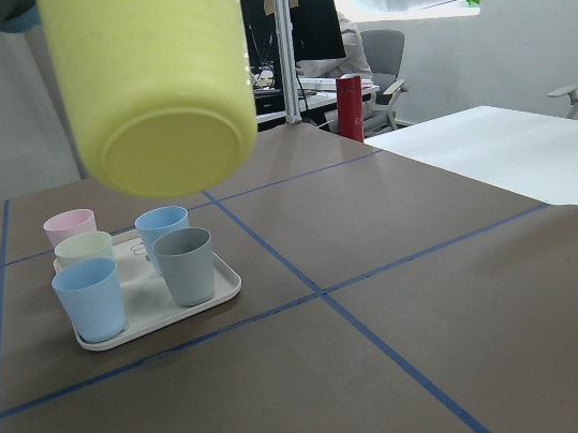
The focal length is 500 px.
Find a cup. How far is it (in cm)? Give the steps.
Pixel: (184, 253)
Edges: (178, 229), (202, 302)
Size in the image = √((202 - 178)² + (302 - 229)²) = 77 px
True size ≈ 10.3 cm
Distance = focal length × true size / size in the image = 500 × 10.3 / 77 = 66.9 cm
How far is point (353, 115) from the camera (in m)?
1.271
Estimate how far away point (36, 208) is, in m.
1.094
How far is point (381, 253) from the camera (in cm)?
69.5
